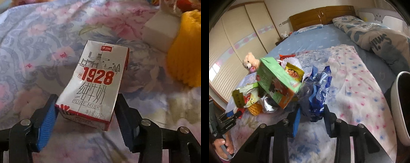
<question>how about pixel (177, 57), is it farther than 3 in from the camera</question>
<answer>Yes</answer>
<question>how about the floral quilt @ (8, 50), is it farther than 15 in from the camera</question>
<answer>No</answer>
<question>how about pixel (160, 50), is it farther than 20 in from the camera</question>
<answer>No</answer>
<question>how about pixel (9, 83), is it farther than 3 in from the camera</question>
<answer>Yes</answer>
<question>how about pixel (112, 46), is it farther than 4 in from the camera</question>
<answer>Yes</answer>
<question>how about pixel (55, 97), is it farther than 2 in from the camera</question>
<answer>Yes</answer>
<question>Looking at this photo, what's the depth of pixel (47, 90)? Reply in plain English.</question>
<answer>It's about 6.1 in away.</answer>
<question>Please verify whether the lens is less than 1.5 in from pixel (175, 140).</question>
<answer>No</answer>
